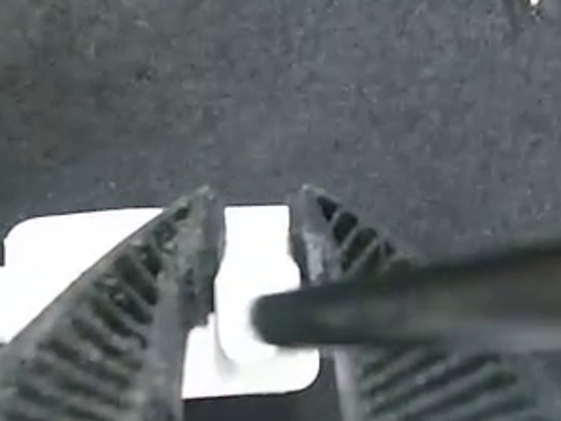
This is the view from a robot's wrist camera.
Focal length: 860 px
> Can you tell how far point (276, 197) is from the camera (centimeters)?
16.1 cm
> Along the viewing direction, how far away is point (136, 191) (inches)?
6.2 in
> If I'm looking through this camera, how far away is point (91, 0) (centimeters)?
15.7 cm
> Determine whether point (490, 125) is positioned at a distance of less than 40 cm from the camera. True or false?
true
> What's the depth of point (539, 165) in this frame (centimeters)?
16.9 cm
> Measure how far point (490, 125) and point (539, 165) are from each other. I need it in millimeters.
13 mm
